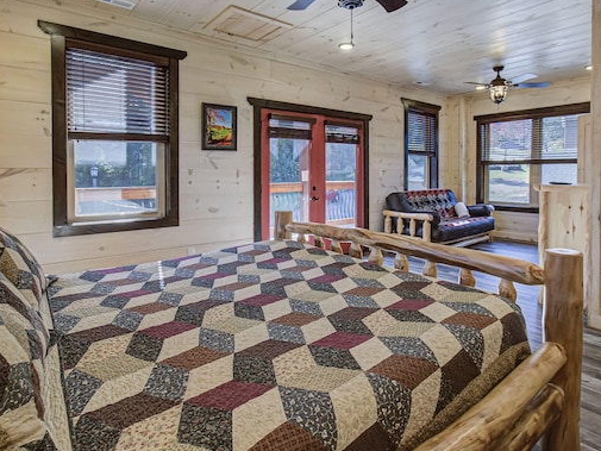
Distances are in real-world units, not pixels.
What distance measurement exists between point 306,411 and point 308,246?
67.1 inches

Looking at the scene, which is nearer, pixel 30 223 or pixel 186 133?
pixel 30 223

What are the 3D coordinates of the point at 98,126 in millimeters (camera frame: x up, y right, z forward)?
(851, -1739, 3400)

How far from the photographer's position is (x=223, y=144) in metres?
4.16

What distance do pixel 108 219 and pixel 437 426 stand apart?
330 cm

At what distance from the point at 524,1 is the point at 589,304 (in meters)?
2.50

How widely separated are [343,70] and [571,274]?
14.5 ft

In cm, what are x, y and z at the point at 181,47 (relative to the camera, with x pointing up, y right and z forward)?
(173, -115, 381)

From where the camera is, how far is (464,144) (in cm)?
718

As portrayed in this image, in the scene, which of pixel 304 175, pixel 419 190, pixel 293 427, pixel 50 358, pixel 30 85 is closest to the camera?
pixel 293 427

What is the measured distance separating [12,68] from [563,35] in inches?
199

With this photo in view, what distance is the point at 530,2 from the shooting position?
3242 mm

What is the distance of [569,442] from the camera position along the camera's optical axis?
62.2 inches

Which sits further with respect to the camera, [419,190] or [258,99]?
[419,190]

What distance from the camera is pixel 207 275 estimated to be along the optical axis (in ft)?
6.60

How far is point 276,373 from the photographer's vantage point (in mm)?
1069

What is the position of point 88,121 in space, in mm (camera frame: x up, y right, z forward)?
(880, -1798, 3356)

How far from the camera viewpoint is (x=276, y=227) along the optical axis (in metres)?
2.97

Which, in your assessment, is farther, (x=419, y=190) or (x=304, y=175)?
(x=419, y=190)

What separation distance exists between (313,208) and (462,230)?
2265 millimetres

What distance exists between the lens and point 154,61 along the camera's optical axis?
365 cm

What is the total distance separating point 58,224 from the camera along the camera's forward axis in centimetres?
326

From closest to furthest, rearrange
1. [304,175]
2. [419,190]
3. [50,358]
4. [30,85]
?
[50,358] → [30,85] → [304,175] → [419,190]
